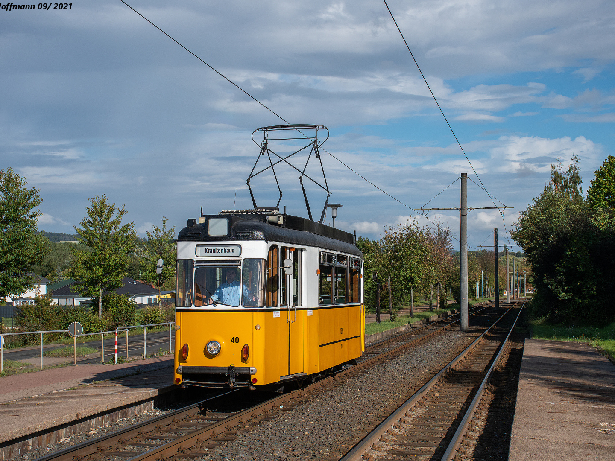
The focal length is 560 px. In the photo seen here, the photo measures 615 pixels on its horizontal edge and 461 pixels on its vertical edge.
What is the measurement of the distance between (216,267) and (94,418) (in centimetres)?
303

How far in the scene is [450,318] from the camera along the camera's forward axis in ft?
131

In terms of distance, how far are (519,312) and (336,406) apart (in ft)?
144

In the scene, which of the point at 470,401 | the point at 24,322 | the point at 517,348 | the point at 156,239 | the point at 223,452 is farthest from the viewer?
the point at 156,239

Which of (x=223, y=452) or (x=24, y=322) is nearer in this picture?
(x=223, y=452)

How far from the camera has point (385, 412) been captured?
9.59 meters

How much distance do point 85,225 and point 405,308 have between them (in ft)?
115

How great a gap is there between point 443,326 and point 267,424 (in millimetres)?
24815

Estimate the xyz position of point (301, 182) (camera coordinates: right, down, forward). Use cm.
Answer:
(-15, -119, 1369)

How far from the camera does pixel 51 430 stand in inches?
312

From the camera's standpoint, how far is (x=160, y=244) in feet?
168

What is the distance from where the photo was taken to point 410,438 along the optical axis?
813 centimetres

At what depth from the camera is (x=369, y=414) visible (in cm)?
953

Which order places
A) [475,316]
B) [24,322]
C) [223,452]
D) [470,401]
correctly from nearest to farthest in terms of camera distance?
[223,452] < [470,401] < [24,322] < [475,316]

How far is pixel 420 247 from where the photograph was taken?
3656cm

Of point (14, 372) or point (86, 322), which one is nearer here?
point (14, 372)

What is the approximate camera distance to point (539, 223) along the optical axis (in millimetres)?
41691

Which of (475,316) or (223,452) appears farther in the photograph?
(475,316)

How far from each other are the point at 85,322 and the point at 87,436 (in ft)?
91.7

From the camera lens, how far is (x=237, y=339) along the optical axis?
358 inches

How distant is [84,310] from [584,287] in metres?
29.9

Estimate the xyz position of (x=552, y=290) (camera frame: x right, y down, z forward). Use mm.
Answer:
(12704, 3112, 29115)

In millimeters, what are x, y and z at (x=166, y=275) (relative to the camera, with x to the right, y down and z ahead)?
(-11407, 3692, 45039)
